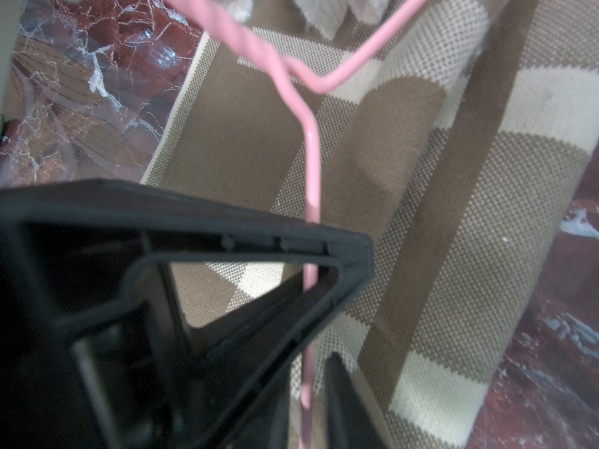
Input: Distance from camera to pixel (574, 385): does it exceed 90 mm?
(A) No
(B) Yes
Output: (B)
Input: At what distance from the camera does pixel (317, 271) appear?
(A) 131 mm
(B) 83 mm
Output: (B)
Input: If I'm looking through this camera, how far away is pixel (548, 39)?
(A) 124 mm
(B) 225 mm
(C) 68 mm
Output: (A)
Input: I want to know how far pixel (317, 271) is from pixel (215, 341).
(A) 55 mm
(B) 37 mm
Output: (B)
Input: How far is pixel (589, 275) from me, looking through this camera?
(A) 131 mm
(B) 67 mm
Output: (A)
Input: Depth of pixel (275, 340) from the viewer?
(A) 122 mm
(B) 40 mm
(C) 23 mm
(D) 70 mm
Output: (D)
